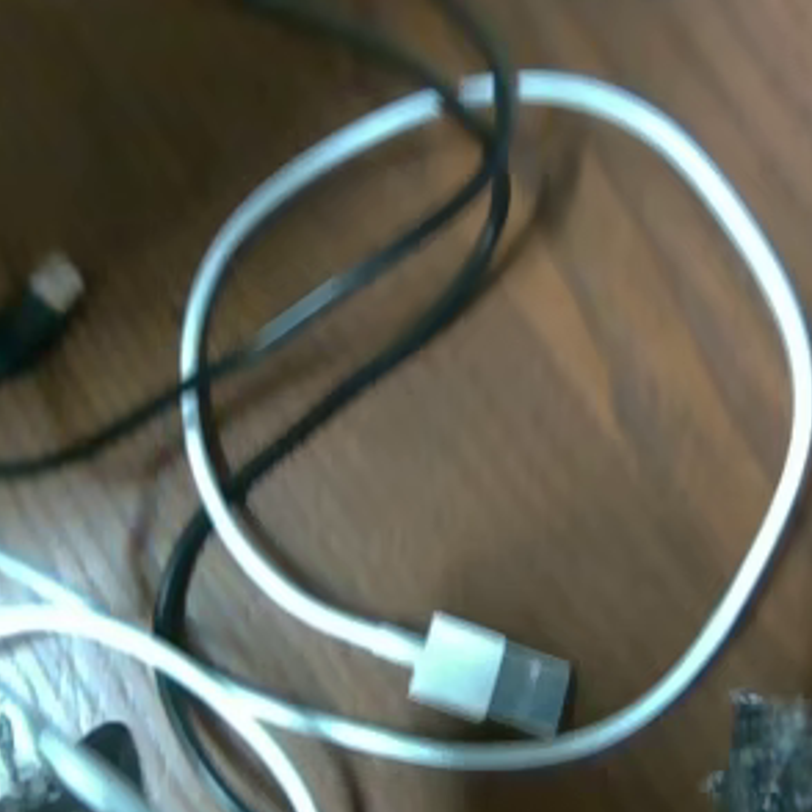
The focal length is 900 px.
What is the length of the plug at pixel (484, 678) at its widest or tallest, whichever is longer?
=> Approx. 0.027 m.
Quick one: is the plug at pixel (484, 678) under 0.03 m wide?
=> Yes.
